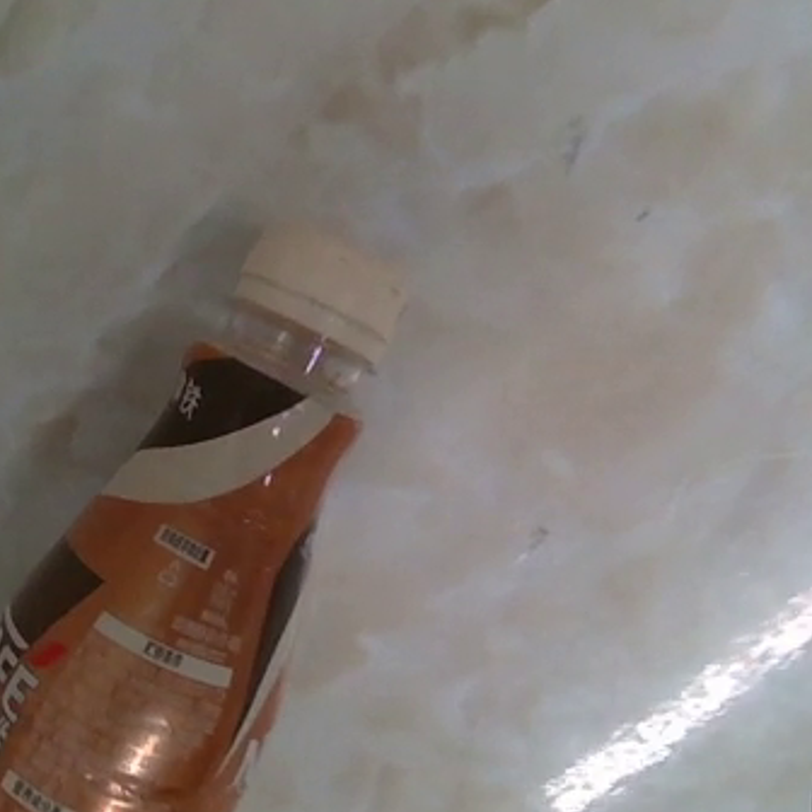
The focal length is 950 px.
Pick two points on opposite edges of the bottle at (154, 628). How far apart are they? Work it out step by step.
Actual span ≈ 5.2 cm
Edges: (31, 574), (283, 685)
Span in pixels = √((283 − 31)² + (685 − 574)²) = 275 px
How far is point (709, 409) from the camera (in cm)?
20.3
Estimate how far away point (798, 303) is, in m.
0.200
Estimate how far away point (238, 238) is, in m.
0.207
